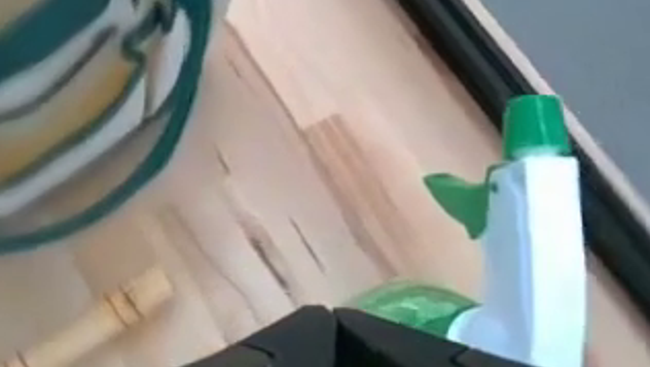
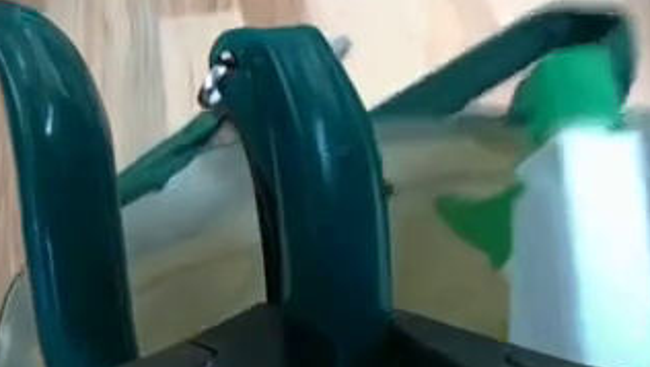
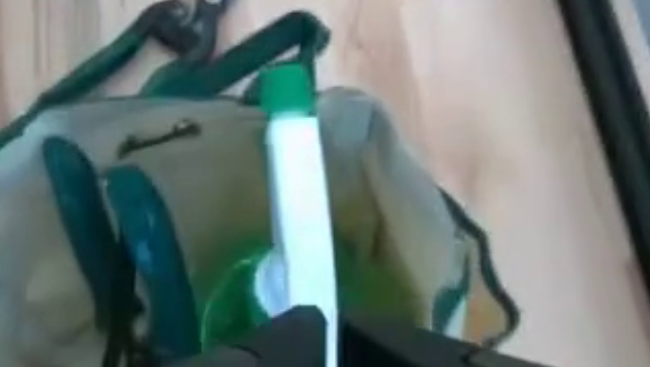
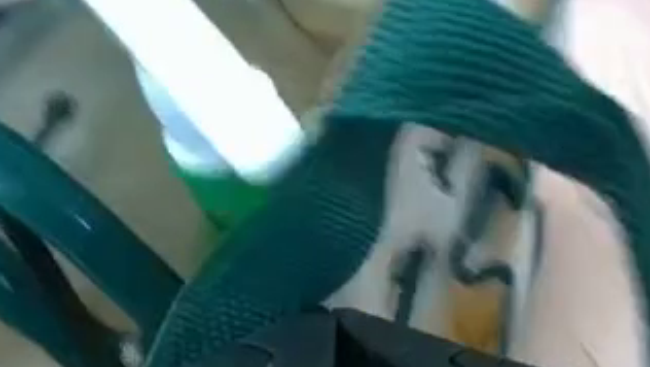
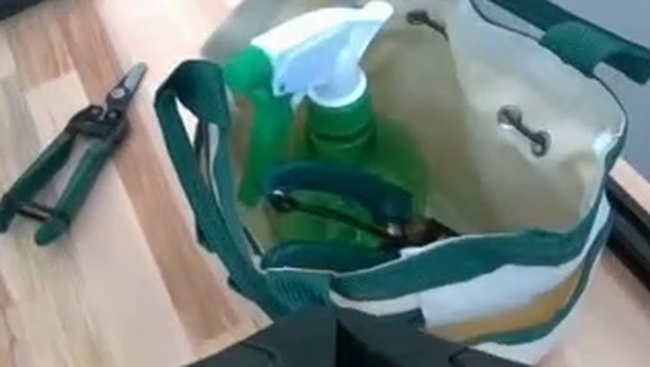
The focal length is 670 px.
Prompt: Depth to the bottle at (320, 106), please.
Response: Maybe 297 mm.

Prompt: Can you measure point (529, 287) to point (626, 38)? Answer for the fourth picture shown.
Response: Straight line: 104 mm.

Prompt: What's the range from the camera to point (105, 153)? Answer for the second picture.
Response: That's 105 mm.

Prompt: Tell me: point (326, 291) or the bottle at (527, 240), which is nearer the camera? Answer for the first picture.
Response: Looks like the bottle at (527, 240).

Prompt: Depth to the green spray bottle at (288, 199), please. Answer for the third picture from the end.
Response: 190 mm from the camera.

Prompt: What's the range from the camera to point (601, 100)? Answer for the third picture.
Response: The depth is 389 mm.

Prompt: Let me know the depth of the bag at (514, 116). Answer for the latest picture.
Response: The bag at (514, 116) sits about 281 mm away.

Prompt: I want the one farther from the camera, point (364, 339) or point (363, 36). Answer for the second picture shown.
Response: The farther one is point (363, 36).

